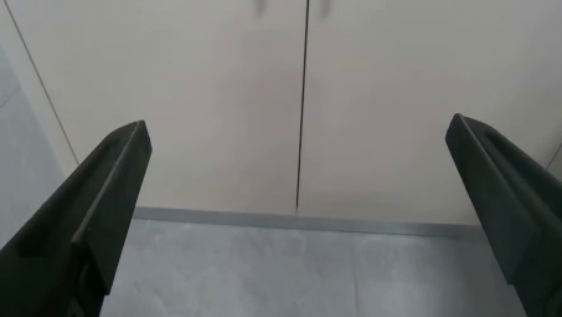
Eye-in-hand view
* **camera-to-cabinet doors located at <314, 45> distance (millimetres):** 530
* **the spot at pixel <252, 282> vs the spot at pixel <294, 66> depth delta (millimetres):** 254
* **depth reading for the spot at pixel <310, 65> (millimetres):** 552
